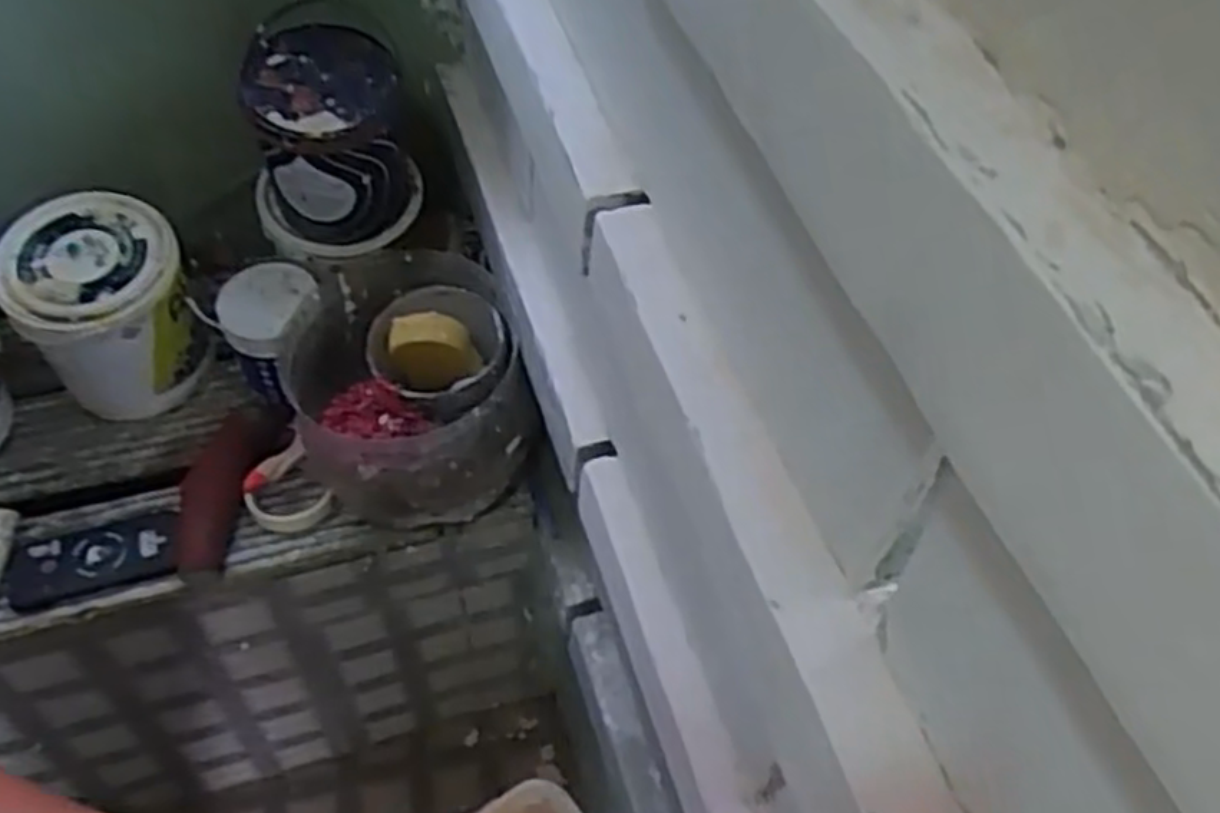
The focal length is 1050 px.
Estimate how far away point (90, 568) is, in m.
1.082
